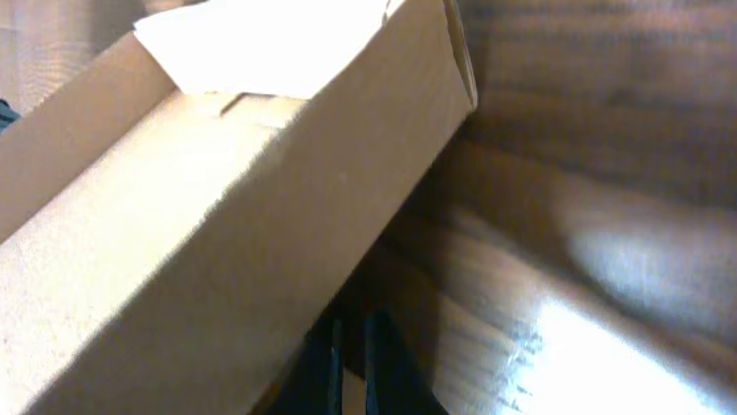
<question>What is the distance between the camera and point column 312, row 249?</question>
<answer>3.1 in</answer>
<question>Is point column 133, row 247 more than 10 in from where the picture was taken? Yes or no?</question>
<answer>no</answer>
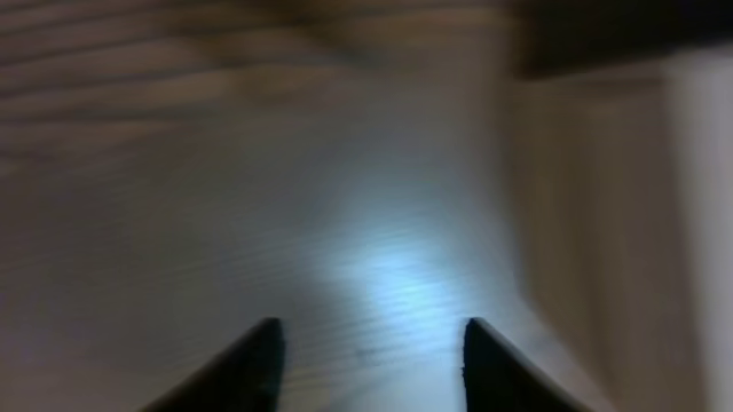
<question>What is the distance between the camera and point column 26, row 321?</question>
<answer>7.9 in</answer>
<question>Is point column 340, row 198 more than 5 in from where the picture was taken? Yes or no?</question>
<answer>yes</answer>
